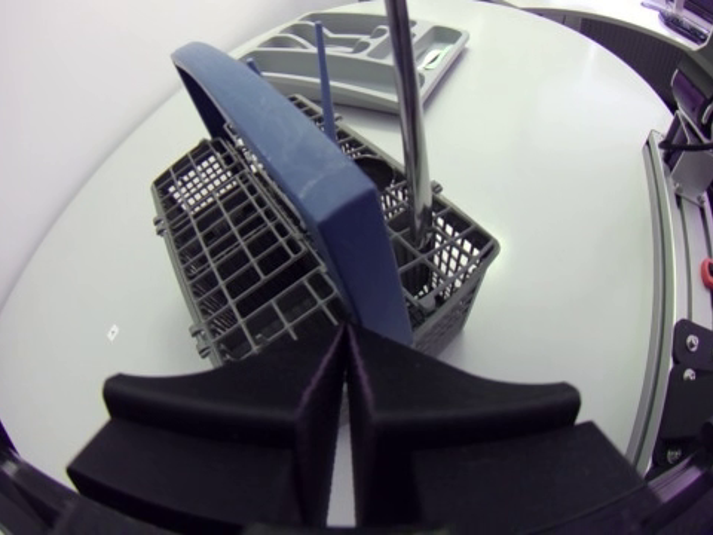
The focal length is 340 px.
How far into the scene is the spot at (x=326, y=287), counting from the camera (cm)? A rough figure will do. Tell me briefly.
It's 18 cm away.

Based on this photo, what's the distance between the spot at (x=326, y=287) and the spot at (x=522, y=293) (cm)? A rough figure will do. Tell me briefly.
Straight line: 18 cm.

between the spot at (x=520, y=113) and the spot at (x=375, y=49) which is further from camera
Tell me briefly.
The farther one is the spot at (x=375, y=49).

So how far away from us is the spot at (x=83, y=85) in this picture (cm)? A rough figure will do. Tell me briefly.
Its depth is about 41 cm.

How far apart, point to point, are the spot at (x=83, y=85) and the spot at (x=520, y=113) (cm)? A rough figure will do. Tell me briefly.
Close to 76 cm.

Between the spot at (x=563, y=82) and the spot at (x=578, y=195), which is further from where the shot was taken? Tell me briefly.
The spot at (x=563, y=82) is deeper.

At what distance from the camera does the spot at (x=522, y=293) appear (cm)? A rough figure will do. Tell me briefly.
Roughly 26 cm from the viewpoint.

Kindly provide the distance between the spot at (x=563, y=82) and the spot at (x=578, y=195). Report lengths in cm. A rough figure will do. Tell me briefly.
I get 26 cm.

